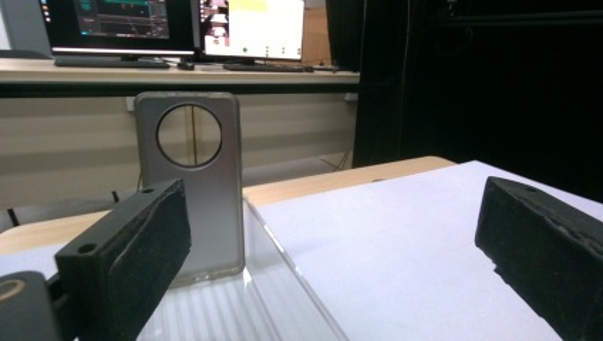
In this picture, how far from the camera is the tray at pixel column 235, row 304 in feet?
0.8 ft.
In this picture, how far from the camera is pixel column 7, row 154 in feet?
3.6 ft.
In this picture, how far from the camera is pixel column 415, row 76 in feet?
4.9 ft.
